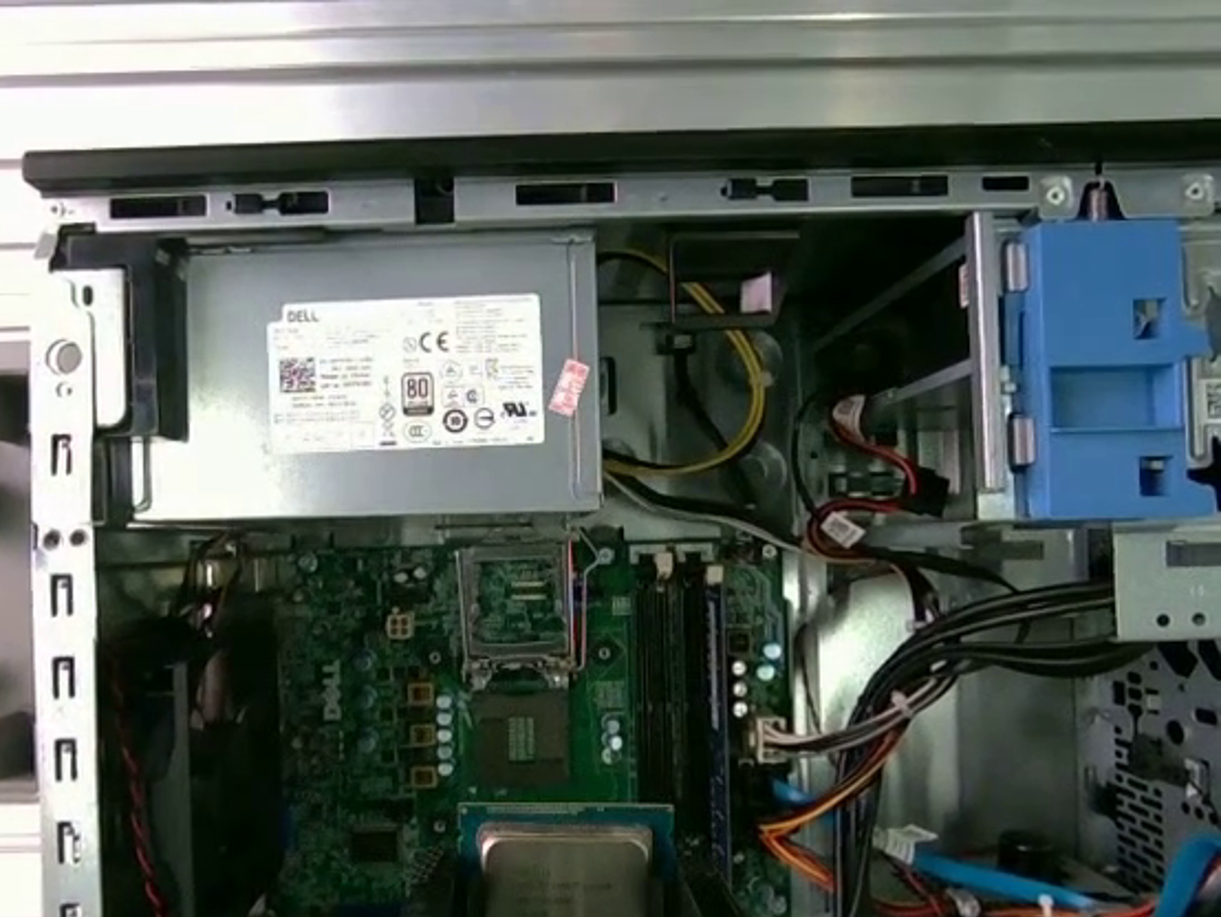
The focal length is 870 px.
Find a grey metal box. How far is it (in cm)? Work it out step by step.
Position in the image: (234, 468)
Edge pixels: (189, 381), (594, 370)
Span in the image = sqrt((594 - 189)^2 + (381 - 370)^2) = 405 px
Real span: about 11.5 cm
Distance = focal length * real span / span in the image = 870 * 11.5 / 405 = 24.7 cm
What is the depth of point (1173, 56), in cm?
40.8
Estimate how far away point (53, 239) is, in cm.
23.8
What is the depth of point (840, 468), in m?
0.392
